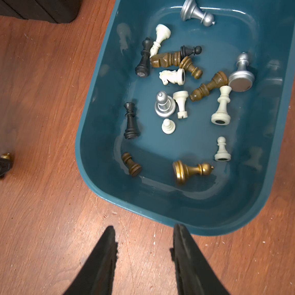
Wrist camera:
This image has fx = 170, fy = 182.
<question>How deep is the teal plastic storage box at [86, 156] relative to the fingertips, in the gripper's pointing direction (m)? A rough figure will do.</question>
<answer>0.08 m</answer>
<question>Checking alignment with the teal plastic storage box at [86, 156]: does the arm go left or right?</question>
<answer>left</answer>
